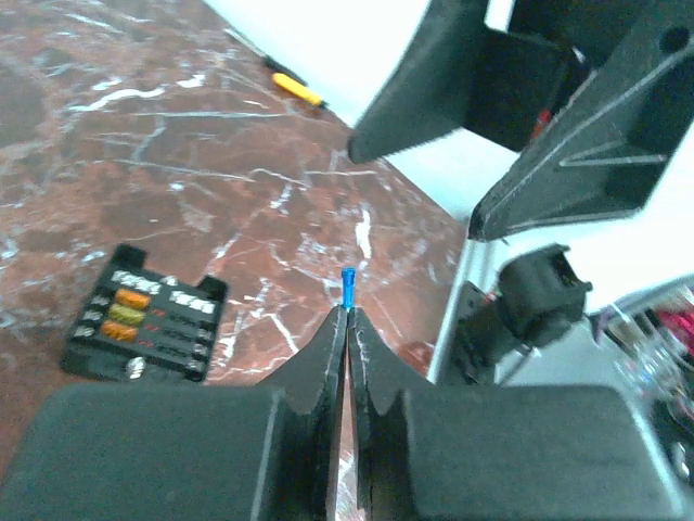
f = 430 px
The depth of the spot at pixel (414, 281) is 52 centimetres.
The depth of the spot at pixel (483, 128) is 21 centimetres.
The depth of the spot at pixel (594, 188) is 16 centimetres.
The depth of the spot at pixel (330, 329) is 12 centimetres.
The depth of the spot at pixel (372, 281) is 48 centimetres.
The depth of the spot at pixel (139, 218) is 35 centimetres.
